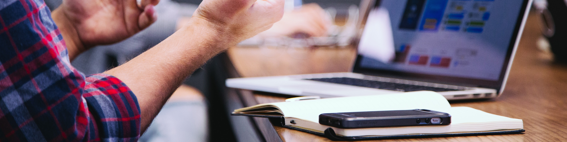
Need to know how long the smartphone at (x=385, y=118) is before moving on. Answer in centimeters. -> 10.1 cm
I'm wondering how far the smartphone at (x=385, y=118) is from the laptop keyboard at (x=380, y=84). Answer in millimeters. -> 264 mm
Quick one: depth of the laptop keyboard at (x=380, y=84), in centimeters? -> 64.3 cm
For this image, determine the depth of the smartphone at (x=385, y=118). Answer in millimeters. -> 383 mm
